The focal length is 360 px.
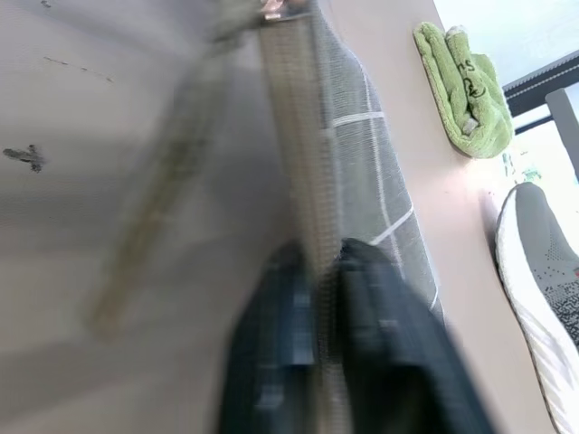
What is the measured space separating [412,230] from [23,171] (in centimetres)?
13.4

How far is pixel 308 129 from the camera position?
0.241 feet

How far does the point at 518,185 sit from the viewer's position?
0.361 metres

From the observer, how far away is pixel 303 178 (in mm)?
75

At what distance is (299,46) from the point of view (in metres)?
0.069

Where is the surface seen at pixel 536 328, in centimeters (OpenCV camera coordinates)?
(22.1, 9.9, 31.2)

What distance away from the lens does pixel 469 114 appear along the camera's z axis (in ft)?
1.219

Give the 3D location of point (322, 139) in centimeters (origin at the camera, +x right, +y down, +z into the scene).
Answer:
(0.8, -1.6, 7.5)

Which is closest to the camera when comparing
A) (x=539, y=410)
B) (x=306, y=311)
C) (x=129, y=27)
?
(x=306, y=311)

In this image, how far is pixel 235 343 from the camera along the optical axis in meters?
0.064

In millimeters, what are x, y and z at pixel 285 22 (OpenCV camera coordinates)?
(0, -37, 67)

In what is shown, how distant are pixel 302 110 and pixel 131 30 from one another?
0.258 ft

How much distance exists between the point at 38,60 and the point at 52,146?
25 millimetres

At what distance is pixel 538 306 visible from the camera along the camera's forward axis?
12.47 inches

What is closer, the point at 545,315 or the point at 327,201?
the point at 327,201

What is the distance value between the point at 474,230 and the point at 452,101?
0.142 m

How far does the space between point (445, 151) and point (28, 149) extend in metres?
0.343

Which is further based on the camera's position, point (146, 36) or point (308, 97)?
point (146, 36)

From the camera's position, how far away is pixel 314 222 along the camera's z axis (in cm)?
7.7

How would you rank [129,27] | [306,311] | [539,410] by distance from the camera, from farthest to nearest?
[539,410] → [129,27] → [306,311]

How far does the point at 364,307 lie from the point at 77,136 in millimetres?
85

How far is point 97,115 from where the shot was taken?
0.330 feet

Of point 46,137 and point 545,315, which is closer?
point 46,137
